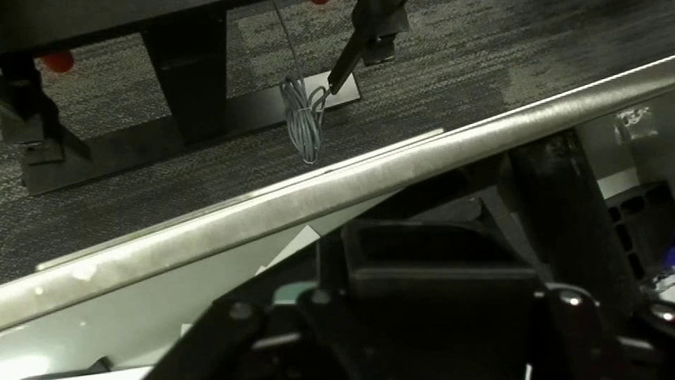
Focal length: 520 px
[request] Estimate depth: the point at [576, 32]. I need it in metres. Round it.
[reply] About 1.20 meters
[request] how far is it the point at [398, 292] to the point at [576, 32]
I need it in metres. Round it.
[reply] About 1.26 meters
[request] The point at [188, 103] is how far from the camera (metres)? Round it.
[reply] About 0.69 meters
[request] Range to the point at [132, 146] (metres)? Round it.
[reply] About 0.92 meters
